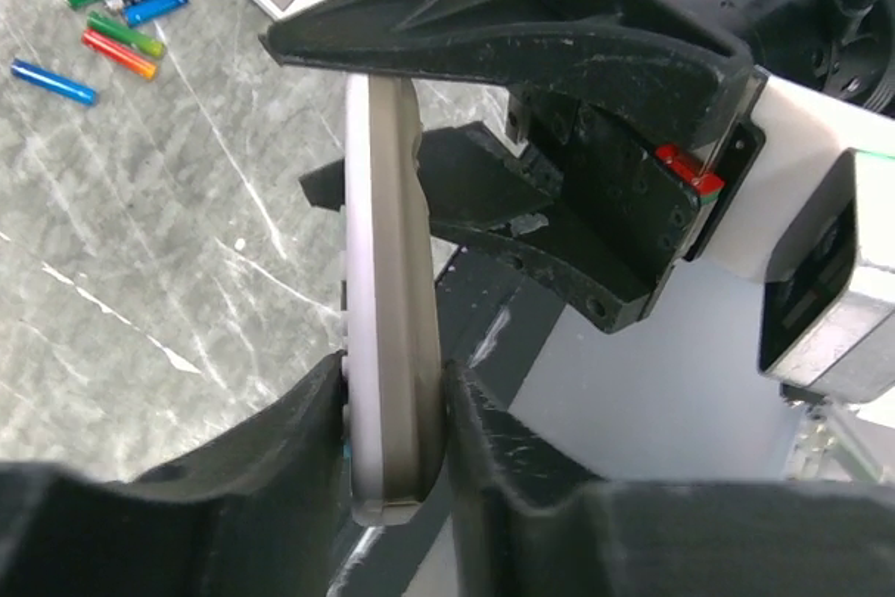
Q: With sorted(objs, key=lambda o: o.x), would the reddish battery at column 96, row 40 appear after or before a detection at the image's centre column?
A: before
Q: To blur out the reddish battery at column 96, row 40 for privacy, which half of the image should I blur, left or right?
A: left
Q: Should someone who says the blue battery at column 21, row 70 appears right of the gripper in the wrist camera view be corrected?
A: yes
